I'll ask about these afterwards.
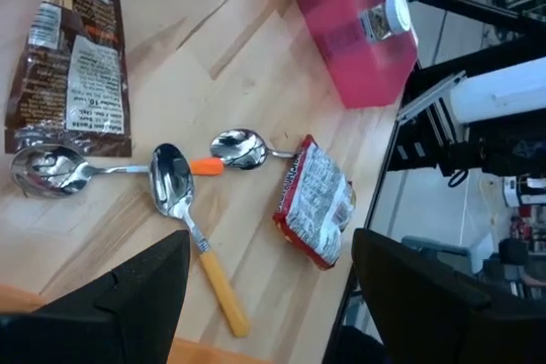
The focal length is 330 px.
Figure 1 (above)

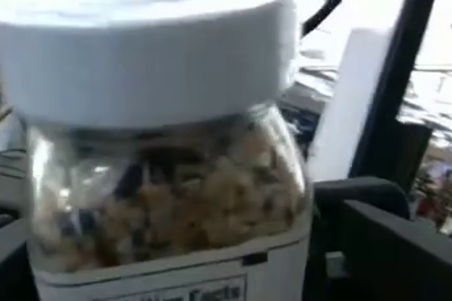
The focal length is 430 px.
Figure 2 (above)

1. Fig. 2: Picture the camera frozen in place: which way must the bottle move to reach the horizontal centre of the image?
Right
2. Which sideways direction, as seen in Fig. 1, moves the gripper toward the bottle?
Right
